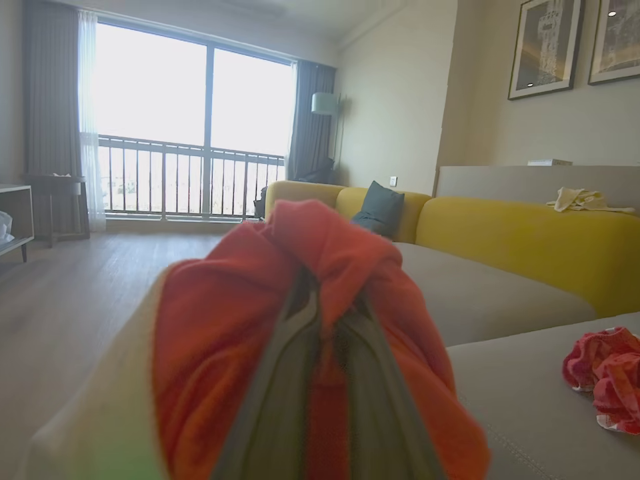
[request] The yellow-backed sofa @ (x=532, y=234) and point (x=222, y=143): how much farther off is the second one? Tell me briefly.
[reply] Point (x=222, y=143) sits 7.2 ft further back.
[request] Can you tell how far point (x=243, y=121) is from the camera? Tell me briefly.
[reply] I'd say 11.7 ft.
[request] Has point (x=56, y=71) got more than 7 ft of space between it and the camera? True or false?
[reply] true
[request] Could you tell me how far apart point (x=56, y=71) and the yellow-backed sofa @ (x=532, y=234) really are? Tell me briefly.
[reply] They're about 11.7 ft apart.
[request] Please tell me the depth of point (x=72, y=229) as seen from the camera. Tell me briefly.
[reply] 8.9 ft, roughly.
